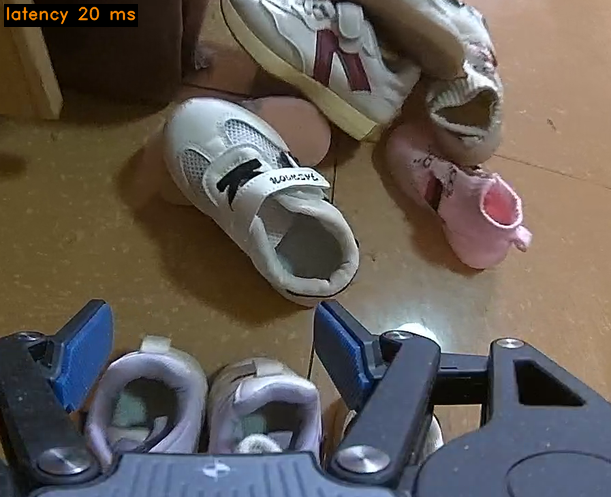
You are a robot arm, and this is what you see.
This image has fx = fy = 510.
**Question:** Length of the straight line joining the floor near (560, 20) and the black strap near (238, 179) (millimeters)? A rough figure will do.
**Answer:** 518 mm

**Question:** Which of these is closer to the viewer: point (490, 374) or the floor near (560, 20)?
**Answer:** point (490, 374)

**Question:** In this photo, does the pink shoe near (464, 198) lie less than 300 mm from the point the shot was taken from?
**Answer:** no

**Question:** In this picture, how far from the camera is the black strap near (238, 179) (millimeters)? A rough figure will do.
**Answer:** 293 mm

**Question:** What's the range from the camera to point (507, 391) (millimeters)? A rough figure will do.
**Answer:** 79 mm

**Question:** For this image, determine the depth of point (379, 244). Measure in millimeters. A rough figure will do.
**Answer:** 386 mm

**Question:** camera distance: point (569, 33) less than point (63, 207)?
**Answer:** no

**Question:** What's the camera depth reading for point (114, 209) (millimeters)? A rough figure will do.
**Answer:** 349 mm

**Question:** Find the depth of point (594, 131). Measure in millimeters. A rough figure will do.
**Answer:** 492 mm

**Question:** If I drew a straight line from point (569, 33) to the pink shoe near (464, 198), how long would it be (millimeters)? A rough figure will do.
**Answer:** 373 mm

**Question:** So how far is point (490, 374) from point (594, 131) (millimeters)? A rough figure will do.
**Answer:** 519 mm

